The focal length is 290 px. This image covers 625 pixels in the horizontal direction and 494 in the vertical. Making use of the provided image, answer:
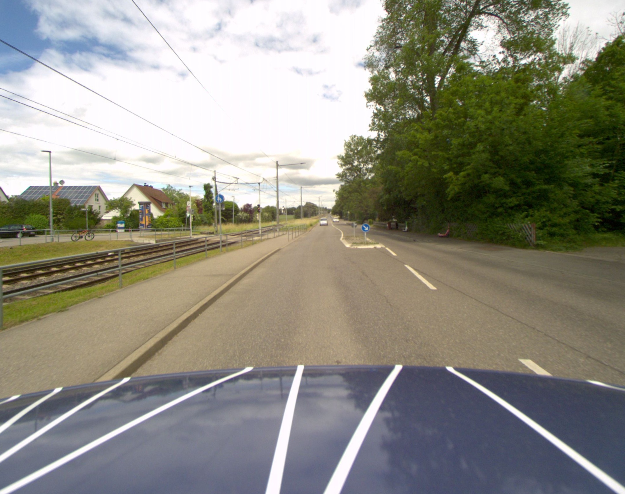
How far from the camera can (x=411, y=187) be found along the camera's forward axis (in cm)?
2354

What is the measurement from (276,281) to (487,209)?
13186 millimetres

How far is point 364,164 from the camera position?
2305 inches

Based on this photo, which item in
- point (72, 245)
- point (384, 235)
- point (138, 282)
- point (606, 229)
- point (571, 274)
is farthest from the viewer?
point (384, 235)

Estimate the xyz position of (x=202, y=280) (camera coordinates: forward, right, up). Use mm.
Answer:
(7638, -2910, -863)

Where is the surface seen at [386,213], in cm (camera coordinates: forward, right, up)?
(3623, 909, 419)

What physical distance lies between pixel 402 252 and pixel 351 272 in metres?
5.36

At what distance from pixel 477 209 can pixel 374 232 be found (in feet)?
42.0

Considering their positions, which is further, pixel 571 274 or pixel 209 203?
pixel 209 203

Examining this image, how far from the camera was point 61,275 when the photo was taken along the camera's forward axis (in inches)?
464

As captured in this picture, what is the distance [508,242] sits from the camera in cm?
1453

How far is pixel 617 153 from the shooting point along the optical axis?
17.7 m

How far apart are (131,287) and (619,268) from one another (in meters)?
14.0

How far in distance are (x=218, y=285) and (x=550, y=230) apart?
1473 cm

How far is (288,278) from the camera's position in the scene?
320 inches

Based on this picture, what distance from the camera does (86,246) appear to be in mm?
19372

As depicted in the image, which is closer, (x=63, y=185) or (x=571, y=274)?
(x=571, y=274)

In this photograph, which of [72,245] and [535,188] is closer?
[535,188]

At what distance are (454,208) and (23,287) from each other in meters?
22.2

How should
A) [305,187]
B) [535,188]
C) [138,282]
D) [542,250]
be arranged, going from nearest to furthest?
1. [138,282]
2. [542,250]
3. [535,188]
4. [305,187]

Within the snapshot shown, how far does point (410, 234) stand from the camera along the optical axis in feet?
82.9

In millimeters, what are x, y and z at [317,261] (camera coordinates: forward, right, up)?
(11043, 160, -517)

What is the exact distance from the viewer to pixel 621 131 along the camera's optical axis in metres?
17.4
